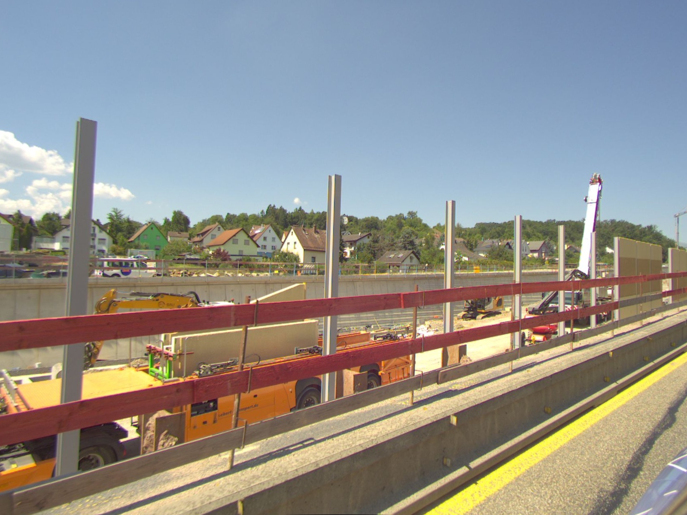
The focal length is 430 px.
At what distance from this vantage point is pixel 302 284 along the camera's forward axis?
14956 millimetres

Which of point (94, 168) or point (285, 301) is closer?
point (94, 168)

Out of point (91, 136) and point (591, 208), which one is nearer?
point (91, 136)

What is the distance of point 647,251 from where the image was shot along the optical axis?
32.4 metres

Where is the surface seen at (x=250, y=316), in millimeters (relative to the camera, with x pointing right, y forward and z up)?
(-2943, 13472, -1795)

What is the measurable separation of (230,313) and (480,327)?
87.5 ft

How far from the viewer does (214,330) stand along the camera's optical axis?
12.5 meters

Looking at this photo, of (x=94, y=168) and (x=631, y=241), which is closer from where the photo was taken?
(x=94, y=168)

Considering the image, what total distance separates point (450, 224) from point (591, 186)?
3738cm

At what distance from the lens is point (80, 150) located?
605 cm

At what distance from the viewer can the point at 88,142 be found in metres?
6.06

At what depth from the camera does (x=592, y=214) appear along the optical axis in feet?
138

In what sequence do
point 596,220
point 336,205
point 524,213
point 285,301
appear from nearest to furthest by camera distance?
point 336,205 → point 285,301 → point 524,213 → point 596,220

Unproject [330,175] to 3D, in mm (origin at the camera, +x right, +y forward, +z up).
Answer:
(-298, 9772, 1805)

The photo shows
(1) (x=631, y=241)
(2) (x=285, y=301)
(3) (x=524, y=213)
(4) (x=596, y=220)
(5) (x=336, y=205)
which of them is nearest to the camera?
(5) (x=336, y=205)

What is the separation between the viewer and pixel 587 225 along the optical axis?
41.8 meters

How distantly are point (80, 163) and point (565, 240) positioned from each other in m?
20.1

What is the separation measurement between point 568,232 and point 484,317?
24776 millimetres

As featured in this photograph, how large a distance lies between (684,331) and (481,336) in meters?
23.5

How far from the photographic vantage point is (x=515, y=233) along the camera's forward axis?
652 inches

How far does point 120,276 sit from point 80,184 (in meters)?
22.3

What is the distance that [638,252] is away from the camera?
30089 mm

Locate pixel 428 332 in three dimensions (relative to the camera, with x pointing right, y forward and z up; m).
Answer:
(6.65, 33.42, -5.66)
